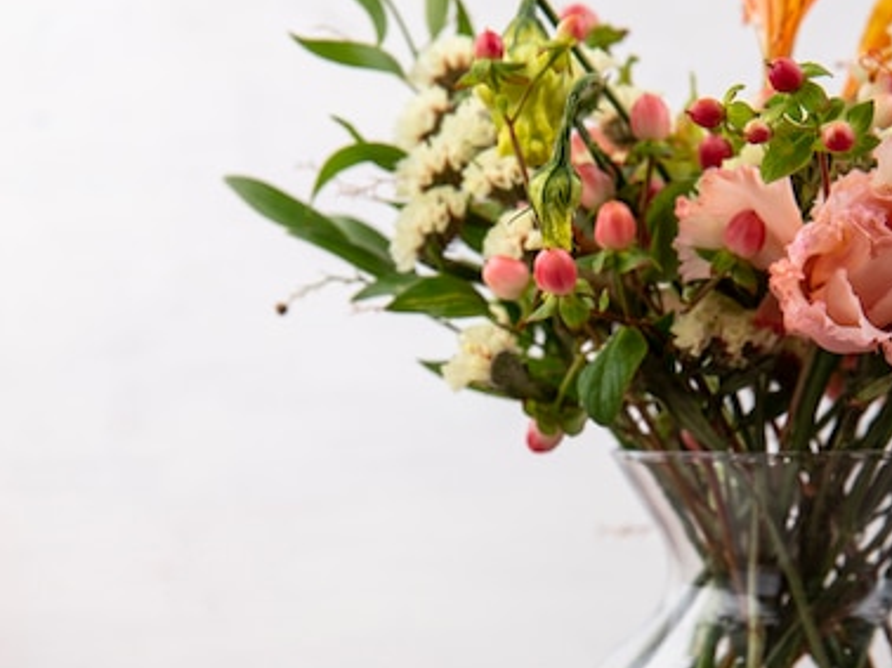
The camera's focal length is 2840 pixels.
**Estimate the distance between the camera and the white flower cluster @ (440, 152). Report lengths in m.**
About 0.73m.

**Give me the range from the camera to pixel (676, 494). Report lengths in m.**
About 0.74m.

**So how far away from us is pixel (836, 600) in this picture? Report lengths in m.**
About 0.73m.

